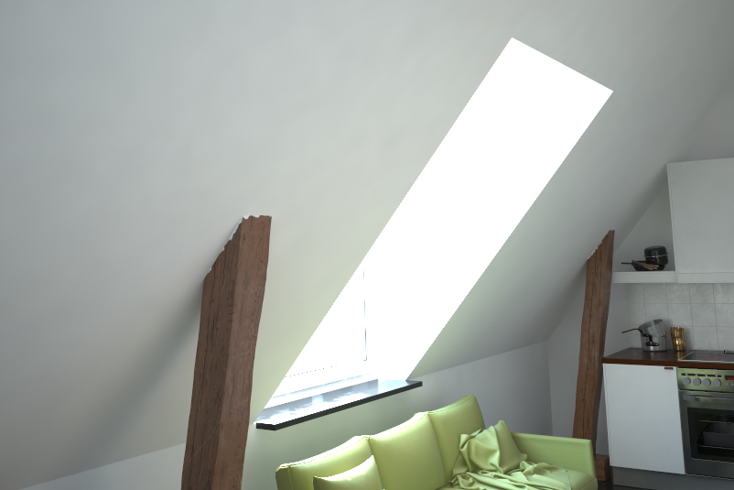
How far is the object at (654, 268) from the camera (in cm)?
643.7
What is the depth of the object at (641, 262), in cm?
651.0
